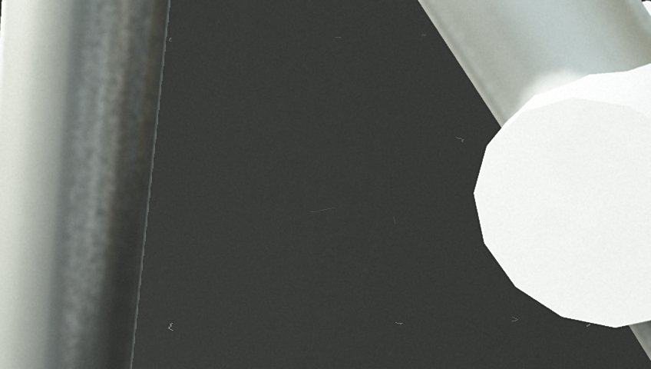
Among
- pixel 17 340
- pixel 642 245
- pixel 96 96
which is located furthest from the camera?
pixel 17 340

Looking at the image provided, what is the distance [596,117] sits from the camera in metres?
0.406

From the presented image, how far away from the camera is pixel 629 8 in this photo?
1.389 ft

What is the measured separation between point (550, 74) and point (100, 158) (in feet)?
0.447

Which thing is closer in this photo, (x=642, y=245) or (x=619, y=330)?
(x=642, y=245)

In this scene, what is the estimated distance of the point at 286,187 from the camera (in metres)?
1.019

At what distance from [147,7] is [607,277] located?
0.141 m

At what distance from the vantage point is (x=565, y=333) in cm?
88.1

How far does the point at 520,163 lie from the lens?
41.9 cm

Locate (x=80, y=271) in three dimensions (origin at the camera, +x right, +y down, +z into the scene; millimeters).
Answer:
(-68, 24, 512)

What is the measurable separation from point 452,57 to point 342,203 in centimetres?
21.3

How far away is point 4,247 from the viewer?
515mm

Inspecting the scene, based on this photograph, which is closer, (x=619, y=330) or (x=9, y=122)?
(x=9, y=122)

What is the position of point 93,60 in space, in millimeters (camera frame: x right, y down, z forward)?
(-61, -32, 478)

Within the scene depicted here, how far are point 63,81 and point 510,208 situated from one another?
0.421 ft

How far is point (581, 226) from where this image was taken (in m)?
0.420

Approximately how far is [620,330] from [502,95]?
0.476 metres

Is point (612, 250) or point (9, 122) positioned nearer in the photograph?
point (612, 250)

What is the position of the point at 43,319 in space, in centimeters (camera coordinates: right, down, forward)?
(-8.0, 3.8, 51.9)

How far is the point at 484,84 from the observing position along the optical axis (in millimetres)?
431

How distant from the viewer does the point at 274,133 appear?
108.2cm

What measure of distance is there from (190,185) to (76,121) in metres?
0.537

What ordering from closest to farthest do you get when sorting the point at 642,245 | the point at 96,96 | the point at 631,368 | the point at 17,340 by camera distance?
the point at 642,245, the point at 96,96, the point at 17,340, the point at 631,368
